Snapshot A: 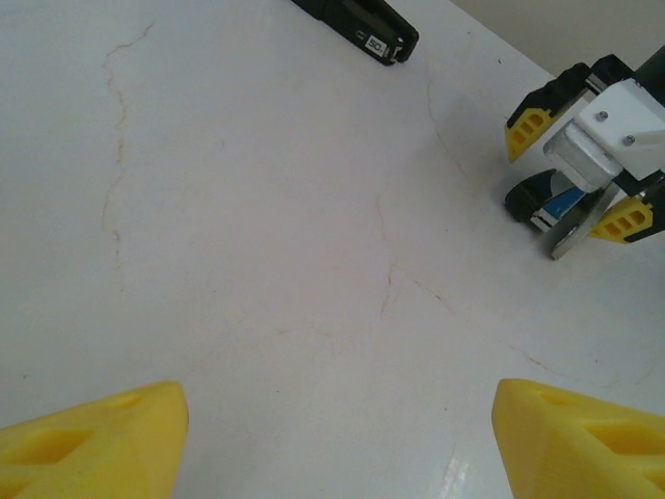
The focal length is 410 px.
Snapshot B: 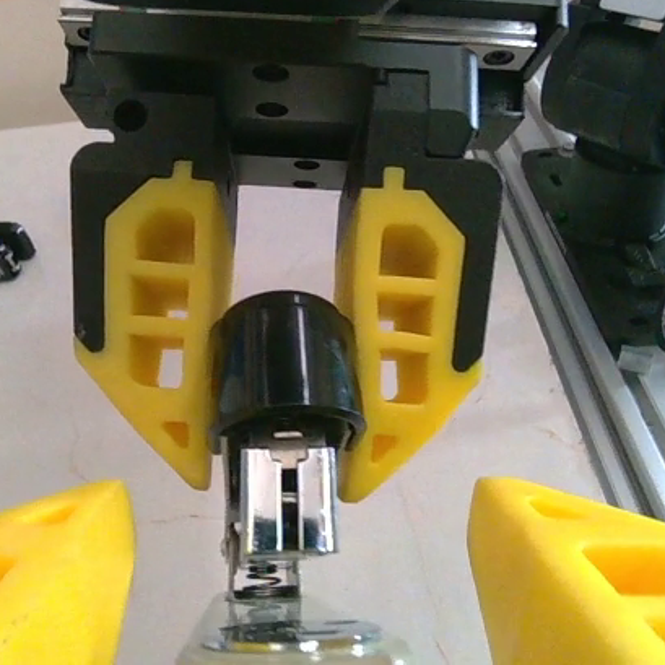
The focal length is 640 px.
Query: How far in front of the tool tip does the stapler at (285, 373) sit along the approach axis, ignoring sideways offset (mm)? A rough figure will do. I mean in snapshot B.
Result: Approximately 14 mm.
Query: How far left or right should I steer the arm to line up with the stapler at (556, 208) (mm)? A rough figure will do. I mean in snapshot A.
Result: Right by 167 mm.
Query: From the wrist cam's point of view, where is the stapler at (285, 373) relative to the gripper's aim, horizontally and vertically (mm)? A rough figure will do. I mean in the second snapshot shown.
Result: Left by 2 mm, up by 15 mm.
